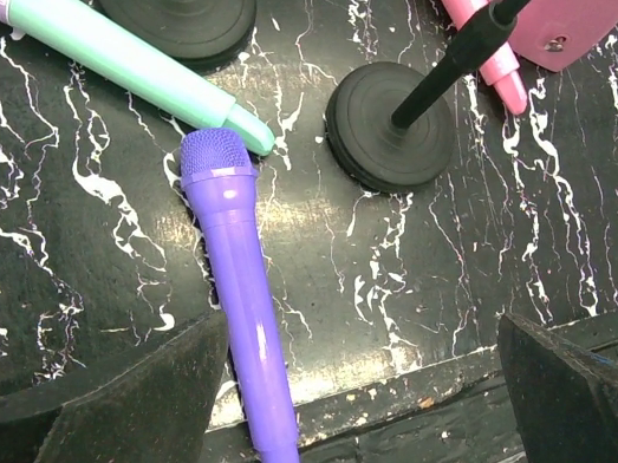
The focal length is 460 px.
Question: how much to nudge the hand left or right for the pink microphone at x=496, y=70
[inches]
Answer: Right 4.5 in

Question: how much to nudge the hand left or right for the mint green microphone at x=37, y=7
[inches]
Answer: Left 7.6 in

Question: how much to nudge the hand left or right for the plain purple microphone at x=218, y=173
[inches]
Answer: Left 3.6 in

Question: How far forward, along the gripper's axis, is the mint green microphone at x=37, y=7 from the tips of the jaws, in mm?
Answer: 206 mm

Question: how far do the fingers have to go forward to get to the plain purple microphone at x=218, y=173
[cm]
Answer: 14.8 cm

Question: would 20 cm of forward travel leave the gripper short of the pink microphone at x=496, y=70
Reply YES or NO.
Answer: YES

